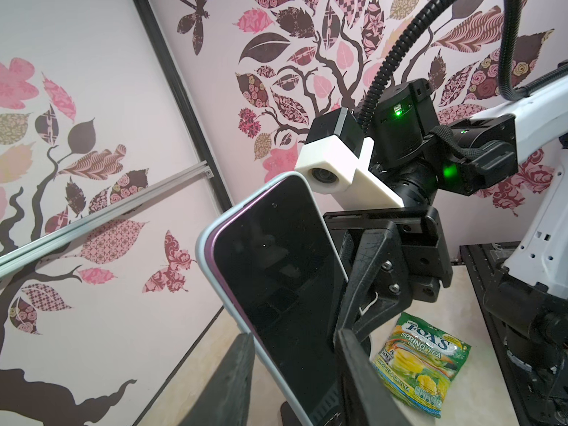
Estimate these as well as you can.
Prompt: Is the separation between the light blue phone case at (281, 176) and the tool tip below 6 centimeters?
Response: no

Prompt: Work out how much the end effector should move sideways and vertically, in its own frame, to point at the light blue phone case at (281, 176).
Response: left 0.4 centimeters and up 4.1 centimeters

